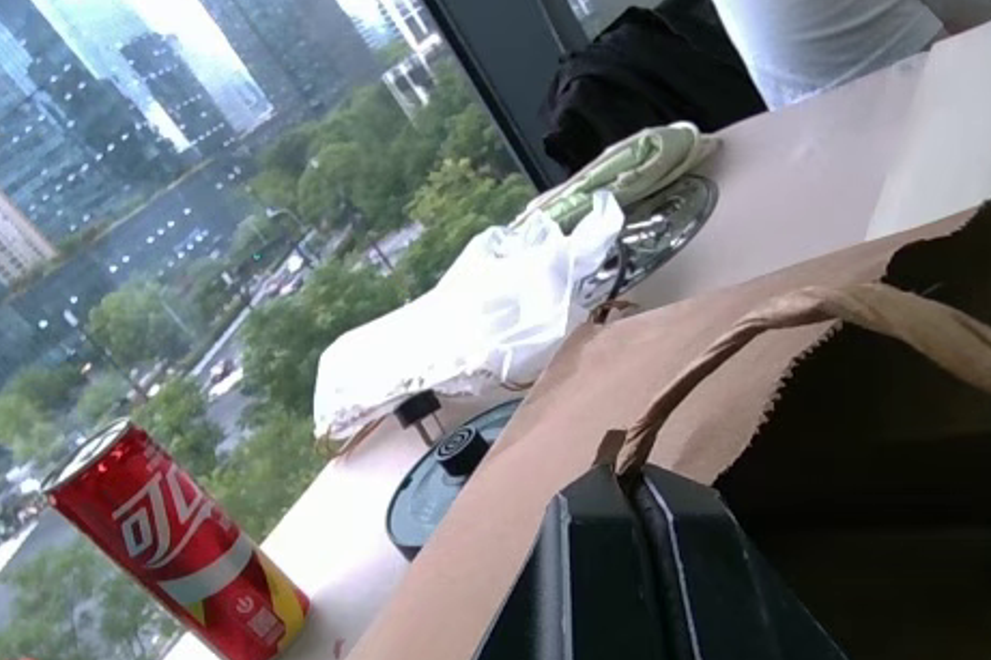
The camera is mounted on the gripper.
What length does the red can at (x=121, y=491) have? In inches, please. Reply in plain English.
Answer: In the real world, the longest dimension of the red can at (x=121, y=491) is about 5.8 inches.
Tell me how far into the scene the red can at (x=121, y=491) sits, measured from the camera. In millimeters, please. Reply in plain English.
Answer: The range from the camera to the red can at (x=121, y=491) is 423 millimeters.
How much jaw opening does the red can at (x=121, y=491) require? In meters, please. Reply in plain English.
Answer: The true width of the red can at (x=121, y=491) is 0.053 meters.
